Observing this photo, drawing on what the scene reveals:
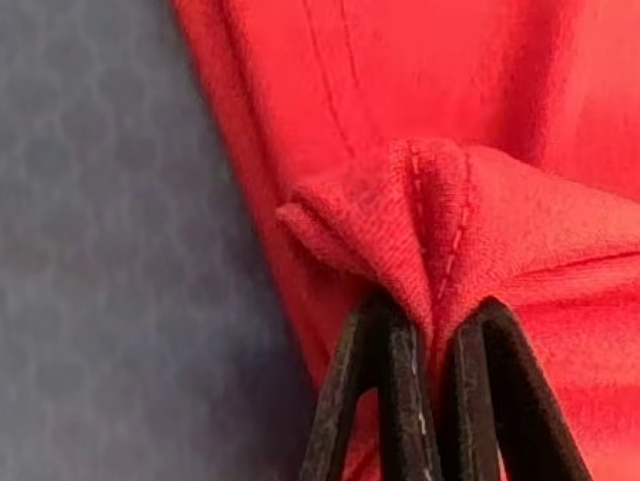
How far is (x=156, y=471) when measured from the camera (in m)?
0.140

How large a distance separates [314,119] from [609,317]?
57 mm

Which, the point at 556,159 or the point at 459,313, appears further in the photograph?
the point at 556,159

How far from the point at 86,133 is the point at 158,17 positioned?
2.0cm

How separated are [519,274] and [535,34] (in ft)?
0.167

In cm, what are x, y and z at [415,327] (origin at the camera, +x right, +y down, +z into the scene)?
(1.2, 1.1, 11.6)

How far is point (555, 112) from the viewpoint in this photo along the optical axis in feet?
0.543

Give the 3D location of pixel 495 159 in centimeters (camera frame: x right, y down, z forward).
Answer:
(2.5, -1.1, 13.5)

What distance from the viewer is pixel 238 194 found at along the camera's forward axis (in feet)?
0.477

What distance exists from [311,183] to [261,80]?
0.080ft

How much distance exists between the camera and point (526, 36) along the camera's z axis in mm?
166

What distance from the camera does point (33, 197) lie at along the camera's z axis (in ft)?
0.439

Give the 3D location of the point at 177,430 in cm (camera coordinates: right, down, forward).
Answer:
(-2.2, 2.9, 14.1)

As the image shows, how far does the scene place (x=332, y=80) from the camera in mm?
150

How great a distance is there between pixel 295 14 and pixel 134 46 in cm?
2.5

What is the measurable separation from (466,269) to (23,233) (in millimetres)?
62

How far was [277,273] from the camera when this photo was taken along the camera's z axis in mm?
147

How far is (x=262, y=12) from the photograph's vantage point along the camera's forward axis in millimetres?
143

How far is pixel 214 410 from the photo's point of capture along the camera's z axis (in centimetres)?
14.4
